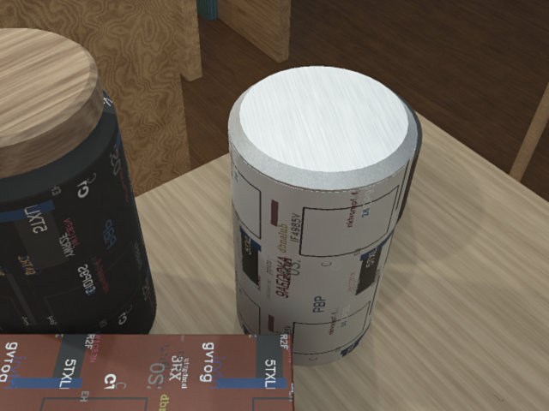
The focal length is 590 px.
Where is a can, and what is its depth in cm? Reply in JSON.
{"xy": [316, 205], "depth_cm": 19.0}
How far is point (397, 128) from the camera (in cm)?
20.0
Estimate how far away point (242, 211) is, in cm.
21.5
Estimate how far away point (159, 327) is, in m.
0.285
